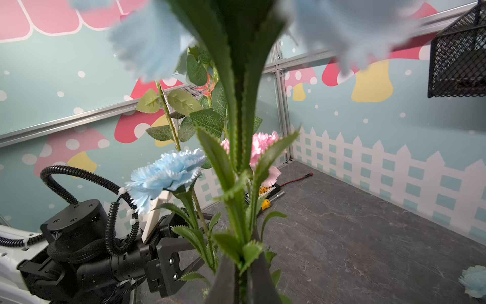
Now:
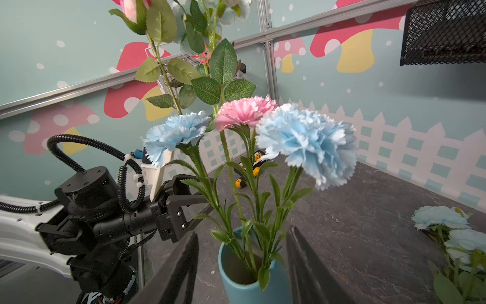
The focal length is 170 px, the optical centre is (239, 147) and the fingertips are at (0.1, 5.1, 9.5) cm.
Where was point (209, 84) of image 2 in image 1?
[210, 117]
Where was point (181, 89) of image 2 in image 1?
[183, 120]
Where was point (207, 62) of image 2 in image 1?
[210, 94]
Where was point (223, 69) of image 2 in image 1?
[226, 101]
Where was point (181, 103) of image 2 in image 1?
[180, 136]
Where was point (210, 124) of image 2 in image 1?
[208, 162]
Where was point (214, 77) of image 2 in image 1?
[216, 110]
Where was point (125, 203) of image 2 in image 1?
[112, 245]
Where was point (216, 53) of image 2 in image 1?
[219, 84]
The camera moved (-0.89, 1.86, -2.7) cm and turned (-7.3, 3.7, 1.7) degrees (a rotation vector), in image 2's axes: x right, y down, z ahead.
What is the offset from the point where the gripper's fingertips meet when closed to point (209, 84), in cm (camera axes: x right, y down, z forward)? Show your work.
Match in image 1: (210, 117)
Lens distortion: small
Corrected for the turn = (210, 117) rotated by (7.3, -3.7, -1.7) degrees = (196, 95)
Disparity in x = 196 - 209 = -13 px
Pixels from centre = 196 - 239 = -43 px
Depth = (focal length * move right - pixels from centre * move ahead) / disparity = (170 * (-0.89) - (-43) * (-2.7)) / (-13) = (-151.3 - 116.1) / (-13) = -267.4 / (-13) = 20.6 cm
Right of the camera: about -3.5 cm
Down from the camera: about -7.0 cm
From the fingertips = (right, down, depth) - fingertips = (-3.5, -7.0, 20.6) - (0.1, 5.1, 9.5) = (-3.6, -12.1, 11.1) cm
Between the fingers? no
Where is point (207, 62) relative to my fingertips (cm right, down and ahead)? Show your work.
Match in image 1: (210, 94)
Lens distortion: small
Corrected for the turn = (210, 94) rotated by (7.3, -3.7, -1.7) degrees = (195, 69)
Disparity in x = 195 - 207 = -12 px
Pixels from centre = 195 - 239 = -44 px
Depth = (focal length * move right - pixels from centre * move ahead) / disparity = (170 * (-0.89) - (-44) * (-2.7)) / (-12) = (-151.3 - 118.8) / (-12) = -270.1 / (-12) = 22.5 cm
Right of the camera: about -4.2 cm
Down from the camera: about -10.4 cm
From the fingertips = (right, down, depth) - fingertips = (-4.2, -10.4, 22.5) - (0.1, 5.1, 9.5) = (-4.3, -15.5, 13.0) cm
Between the fingers? no
